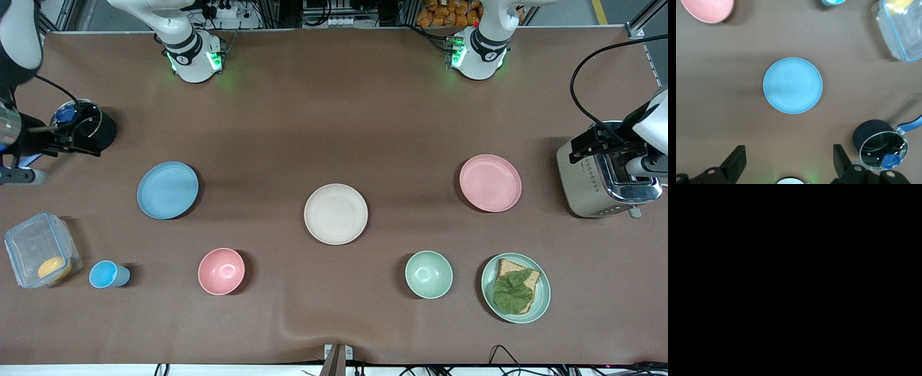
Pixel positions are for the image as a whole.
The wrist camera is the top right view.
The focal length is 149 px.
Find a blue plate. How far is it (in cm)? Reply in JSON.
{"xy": [792, 85], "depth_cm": 52.4}
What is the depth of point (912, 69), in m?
0.510
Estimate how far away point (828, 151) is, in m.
0.626
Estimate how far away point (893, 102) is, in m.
0.553
